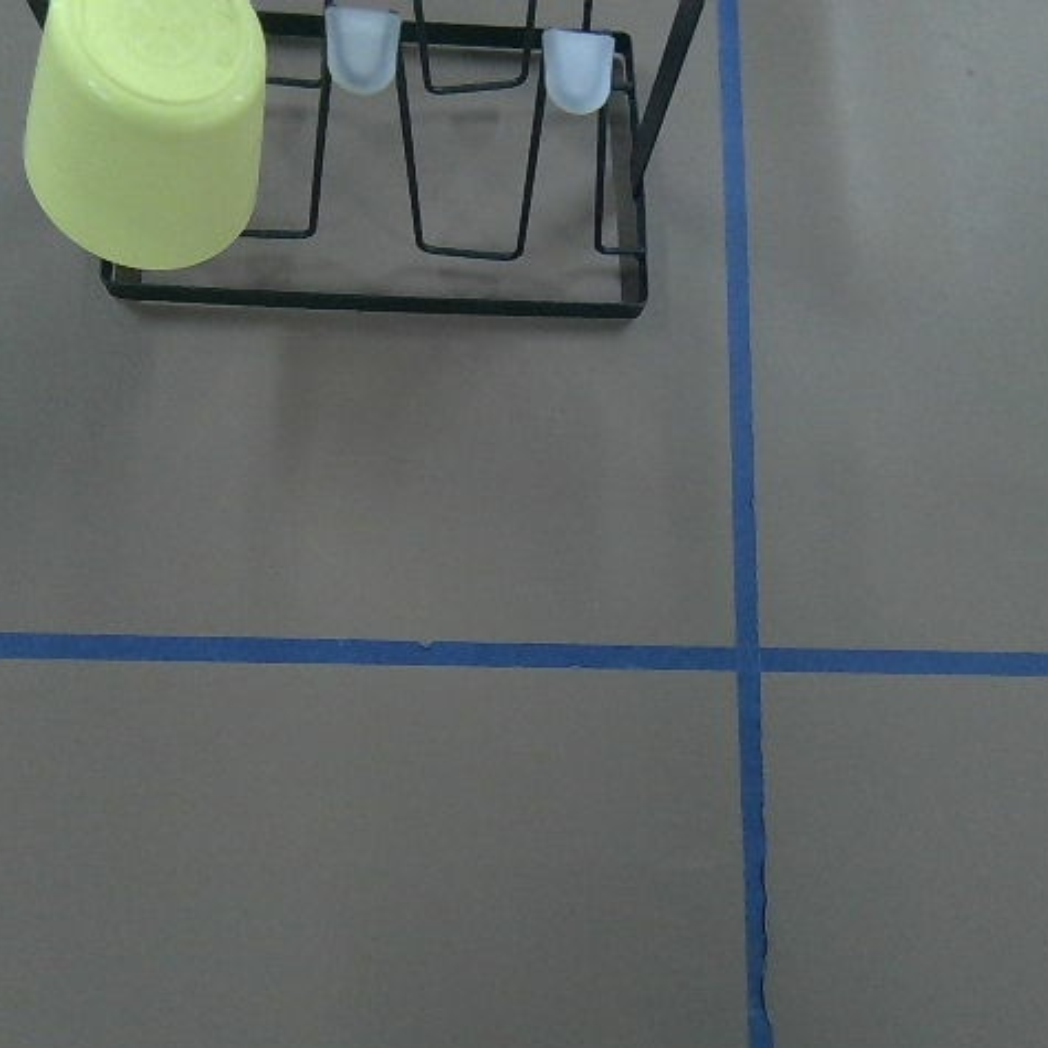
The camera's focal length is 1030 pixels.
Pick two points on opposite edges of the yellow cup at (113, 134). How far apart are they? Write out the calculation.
Actual size ≈ 7.3 cm
Endpoints: (27, 134), (262, 134)
Apparent size = 262 - 27 = 235 px
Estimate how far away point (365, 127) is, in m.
0.456
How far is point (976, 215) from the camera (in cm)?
47.9
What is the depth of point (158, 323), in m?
0.429
